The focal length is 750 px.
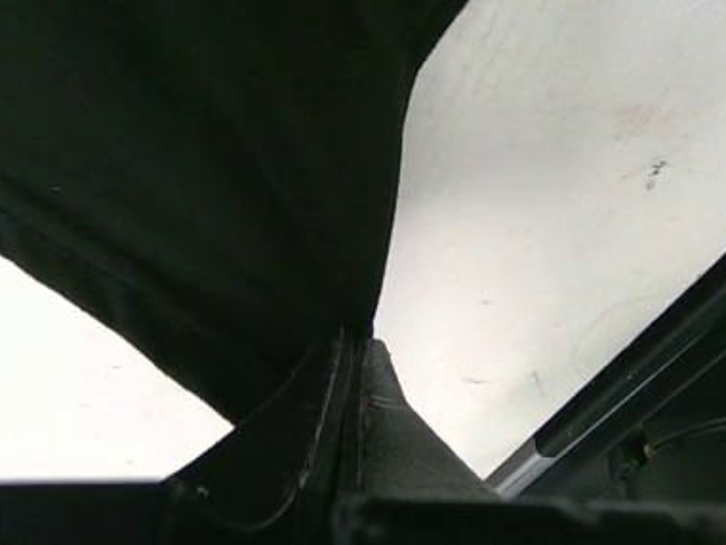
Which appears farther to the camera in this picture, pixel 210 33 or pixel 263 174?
pixel 263 174

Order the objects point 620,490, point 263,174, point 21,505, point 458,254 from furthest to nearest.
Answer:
point 620,490
point 458,254
point 263,174
point 21,505

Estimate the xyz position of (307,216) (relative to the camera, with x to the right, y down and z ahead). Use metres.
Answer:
(-0.013, -0.013, 0.172)

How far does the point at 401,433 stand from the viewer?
0.309ft

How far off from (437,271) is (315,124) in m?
0.056

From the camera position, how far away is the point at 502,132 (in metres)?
0.161

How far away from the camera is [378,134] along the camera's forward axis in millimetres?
157

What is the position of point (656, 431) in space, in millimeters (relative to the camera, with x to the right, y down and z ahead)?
(94, 51, 238)

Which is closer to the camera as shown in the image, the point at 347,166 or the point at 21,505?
the point at 21,505

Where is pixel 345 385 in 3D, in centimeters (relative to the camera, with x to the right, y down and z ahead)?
(-0.3, 1.7, 11.3)

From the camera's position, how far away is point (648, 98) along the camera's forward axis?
0.510 feet

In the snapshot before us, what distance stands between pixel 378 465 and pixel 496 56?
3.67 inches

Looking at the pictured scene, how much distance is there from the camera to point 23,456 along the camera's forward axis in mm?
258

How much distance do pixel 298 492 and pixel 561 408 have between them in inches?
7.50

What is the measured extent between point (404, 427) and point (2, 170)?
0.119m

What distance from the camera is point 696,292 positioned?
20.7 centimetres

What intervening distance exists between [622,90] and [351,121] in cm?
5.6

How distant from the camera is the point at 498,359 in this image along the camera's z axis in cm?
22.5

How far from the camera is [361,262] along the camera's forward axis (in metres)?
0.178

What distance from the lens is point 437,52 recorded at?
146 mm

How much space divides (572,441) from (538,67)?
6.01 inches

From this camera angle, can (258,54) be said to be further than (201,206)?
No

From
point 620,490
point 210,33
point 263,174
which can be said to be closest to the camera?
point 210,33
